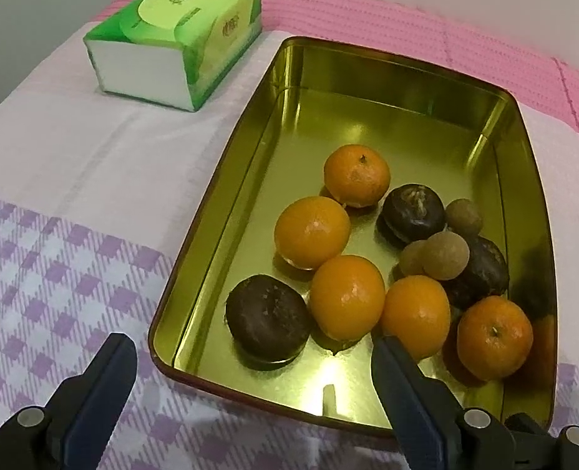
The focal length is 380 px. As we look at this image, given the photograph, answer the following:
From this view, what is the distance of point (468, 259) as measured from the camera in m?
0.183

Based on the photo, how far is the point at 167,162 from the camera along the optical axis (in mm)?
241

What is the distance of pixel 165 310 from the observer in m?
0.147

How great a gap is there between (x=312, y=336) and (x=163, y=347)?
0.074m

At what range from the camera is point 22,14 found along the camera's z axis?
512 mm

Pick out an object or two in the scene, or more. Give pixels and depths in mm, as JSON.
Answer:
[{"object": "green tissue pack", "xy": [183, 37], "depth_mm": 227}, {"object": "gold metal tray", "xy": [307, 78], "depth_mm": 276}]

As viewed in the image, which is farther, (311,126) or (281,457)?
(311,126)

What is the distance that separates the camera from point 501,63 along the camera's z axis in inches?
13.52

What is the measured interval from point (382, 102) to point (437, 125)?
47 mm

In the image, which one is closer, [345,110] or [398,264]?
[398,264]

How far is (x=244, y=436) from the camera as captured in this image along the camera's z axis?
162 mm

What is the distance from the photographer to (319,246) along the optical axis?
186 millimetres

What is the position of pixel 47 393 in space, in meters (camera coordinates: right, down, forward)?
(-0.124, 0.084, 0.158)

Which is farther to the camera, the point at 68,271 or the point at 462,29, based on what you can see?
the point at 462,29

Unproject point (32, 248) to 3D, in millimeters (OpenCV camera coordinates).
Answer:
(-161, 8, 203)

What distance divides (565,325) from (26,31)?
0.904 meters

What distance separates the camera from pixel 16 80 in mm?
675

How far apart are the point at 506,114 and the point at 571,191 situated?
0.094 meters
